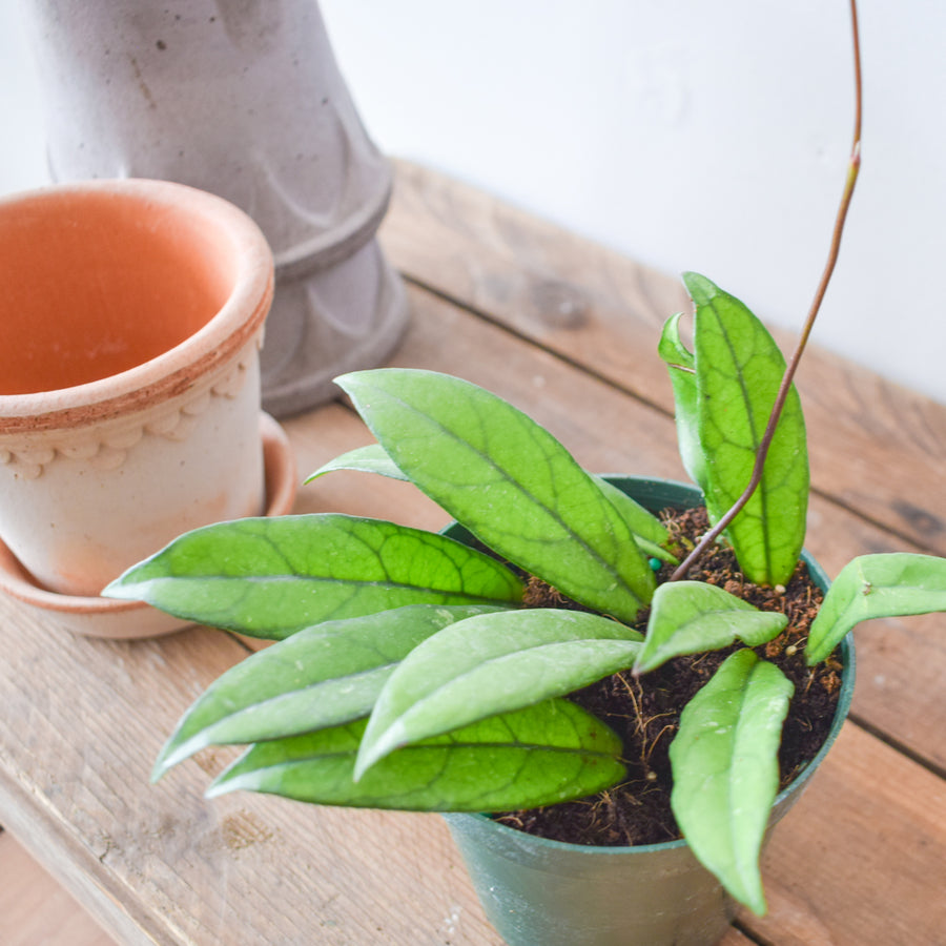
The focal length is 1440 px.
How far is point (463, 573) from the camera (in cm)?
41.3
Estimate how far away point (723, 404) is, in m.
0.393
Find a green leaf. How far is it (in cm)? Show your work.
Location: (444, 766)
Edge pixels: (217, 779), (620, 751)
Size in pixels = √((620 − 217)² + (779 − 751)²) = 404 px
Physical size ≈ 10.0 cm
Distance from the camera = focal length × physical size ÷ size in pixels = 1440 × 10.0 ÷ 404 = 35.6 cm
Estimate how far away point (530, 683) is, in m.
0.332
